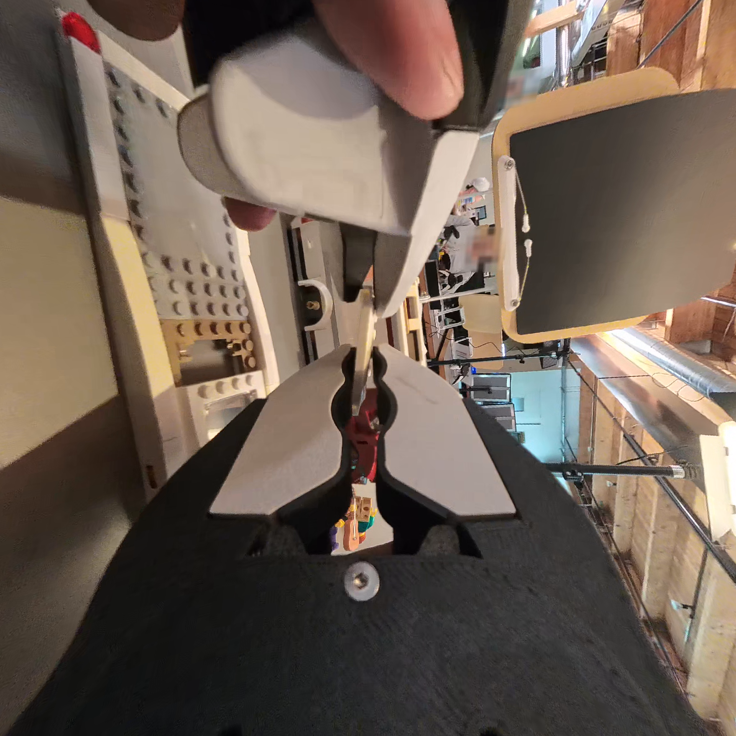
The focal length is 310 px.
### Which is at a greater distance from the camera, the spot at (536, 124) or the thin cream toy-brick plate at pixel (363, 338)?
The spot at (536, 124)

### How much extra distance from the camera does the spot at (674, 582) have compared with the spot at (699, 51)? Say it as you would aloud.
One hundred forty-nine centimetres

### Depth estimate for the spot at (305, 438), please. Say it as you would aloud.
Eight centimetres

